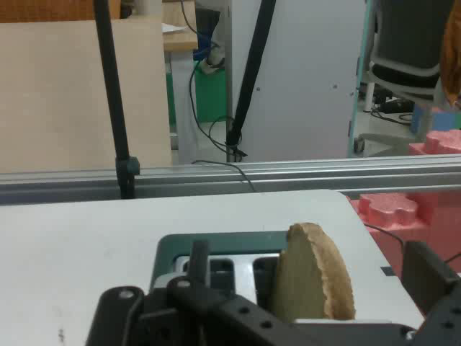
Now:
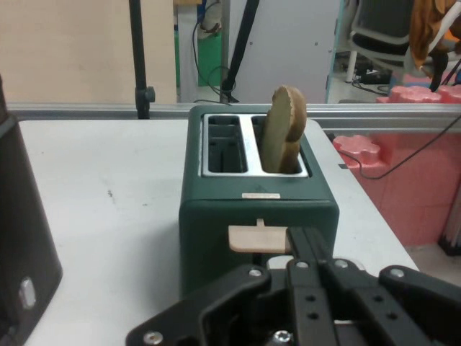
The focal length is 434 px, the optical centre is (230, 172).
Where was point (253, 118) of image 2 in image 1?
[255, 262]
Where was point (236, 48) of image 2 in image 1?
[241, 96]
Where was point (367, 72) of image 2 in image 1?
[387, 100]
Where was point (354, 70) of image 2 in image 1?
[372, 98]
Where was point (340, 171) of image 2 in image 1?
[386, 281]
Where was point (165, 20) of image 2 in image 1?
[155, 70]
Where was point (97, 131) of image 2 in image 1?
[64, 221]
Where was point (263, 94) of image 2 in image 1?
[275, 145]
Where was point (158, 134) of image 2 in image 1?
[141, 222]
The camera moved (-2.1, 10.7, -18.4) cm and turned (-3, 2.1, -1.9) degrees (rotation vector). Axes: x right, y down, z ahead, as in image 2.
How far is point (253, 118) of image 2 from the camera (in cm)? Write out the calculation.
Same point in image 1: (255, 262)
Lens distortion: small
Corrected for the turn = (255, 262) rotated by (3, -2.1, 1.9) degrees = (236, 239)
Disparity in y = 239 - 118 = 121 px
Pixels from centre = 239 - 172 = 67 px
Depth = (focal length × move down - pixels from centre × move ahead) / disparity = (434 × 10.7 - 67 × (-18.4)) / 121 = (4643.8 - (-1232.8)) / 121 = 5876.6 / 121 = 48.6 cm
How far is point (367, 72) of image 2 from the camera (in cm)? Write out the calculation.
Same point in image 1: (387, 100)
Lens distortion: small
Corrected for the turn = (387, 100) rotated by (3, -2.1, 1.9) degrees = (373, 82)
Disparity in y = 82 - 72 = 10 px
Pixels from centre = 82 - 172 = -90 px
Depth = (focal length × move down - pixels from centre × move ahead) / disparity = (434 × 10.7 - (-90) × (-18.4)) / 10 = (4643.8 - 1656) / 10 = 2987.8 / 10 = 298.8 cm
